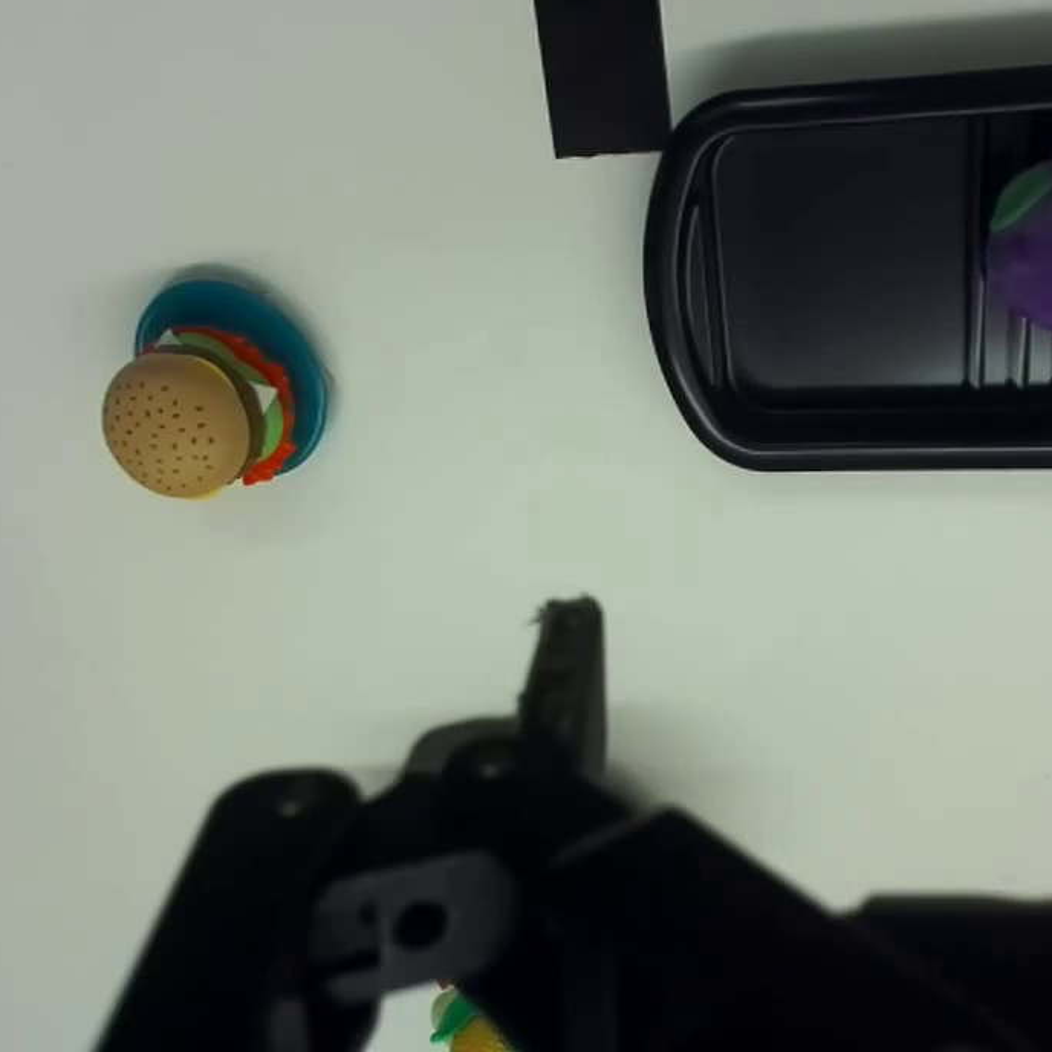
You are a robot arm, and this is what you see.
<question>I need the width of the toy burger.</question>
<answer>About 0.087 metres across.</answer>
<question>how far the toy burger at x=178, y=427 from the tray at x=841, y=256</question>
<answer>Just about 0.297 metres.</answer>
